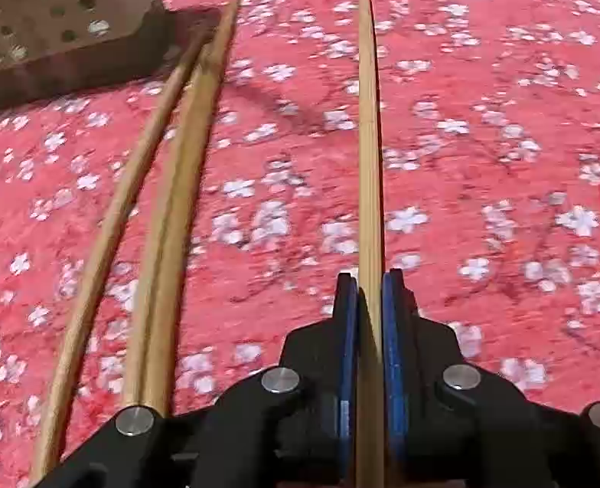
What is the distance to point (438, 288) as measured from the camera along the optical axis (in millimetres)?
130

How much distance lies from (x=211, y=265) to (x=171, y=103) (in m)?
0.08

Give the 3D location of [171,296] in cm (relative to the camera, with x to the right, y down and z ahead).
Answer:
(-4.0, 1.7, 14.3)

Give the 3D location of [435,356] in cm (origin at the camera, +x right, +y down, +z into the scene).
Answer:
(2.5, 2.2, 8.7)

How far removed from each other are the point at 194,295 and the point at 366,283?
0.05 m

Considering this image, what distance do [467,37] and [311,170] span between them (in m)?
0.10

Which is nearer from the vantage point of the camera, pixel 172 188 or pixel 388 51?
pixel 172 188

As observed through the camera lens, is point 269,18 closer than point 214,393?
No

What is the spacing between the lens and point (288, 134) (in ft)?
0.57

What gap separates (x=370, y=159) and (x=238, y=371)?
80 mm

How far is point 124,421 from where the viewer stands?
0.241ft

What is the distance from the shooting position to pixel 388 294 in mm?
108

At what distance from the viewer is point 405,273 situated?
0.13 meters

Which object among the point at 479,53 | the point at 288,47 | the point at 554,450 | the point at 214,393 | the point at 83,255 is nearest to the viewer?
the point at 554,450

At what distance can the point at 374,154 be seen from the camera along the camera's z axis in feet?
0.51

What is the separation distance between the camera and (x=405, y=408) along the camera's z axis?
7.4cm

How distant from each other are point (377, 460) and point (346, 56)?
0.525 ft

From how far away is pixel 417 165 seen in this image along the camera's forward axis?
15.4cm

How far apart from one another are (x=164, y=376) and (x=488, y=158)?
0.12m

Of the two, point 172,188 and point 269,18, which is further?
point 269,18

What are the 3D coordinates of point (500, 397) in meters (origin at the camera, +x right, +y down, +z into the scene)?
(0.033, 0.027, 0.072)

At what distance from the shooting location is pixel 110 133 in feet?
0.64

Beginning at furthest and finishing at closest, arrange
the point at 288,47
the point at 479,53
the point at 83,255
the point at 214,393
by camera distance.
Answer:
the point at 288,47
the point at 479,53
the point at 83,255
the point at 214,393
